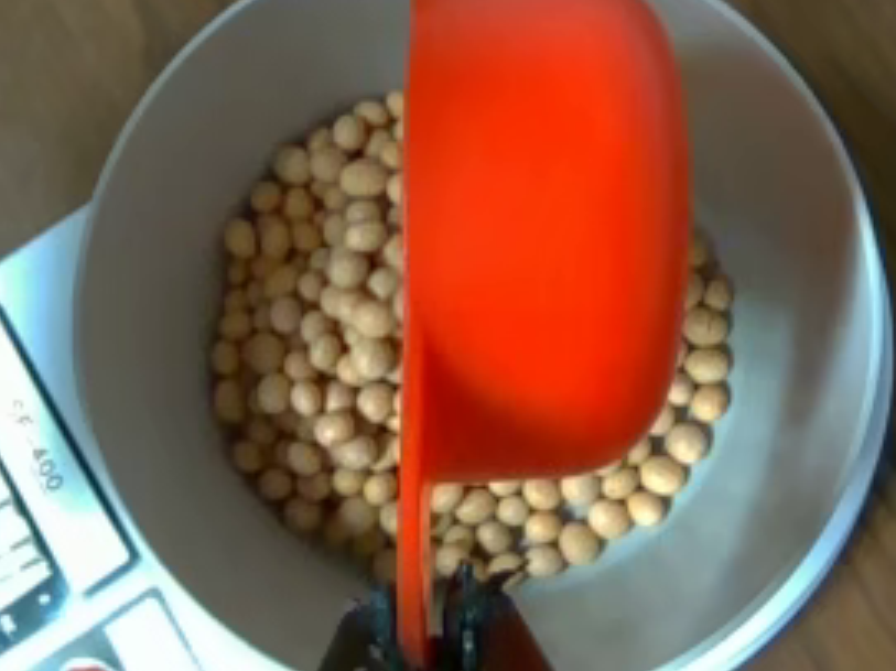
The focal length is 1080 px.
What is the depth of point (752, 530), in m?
0.162
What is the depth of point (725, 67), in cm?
16.3
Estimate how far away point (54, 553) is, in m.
0.229
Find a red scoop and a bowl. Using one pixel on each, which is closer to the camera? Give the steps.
Red scoop: at (547, 143), depth: about 10.0 cm
Bowl: at (692, 590), depth: about 16.1 cm
Comparison: 10.0 < 16.1
Closer to the camera: red scoop
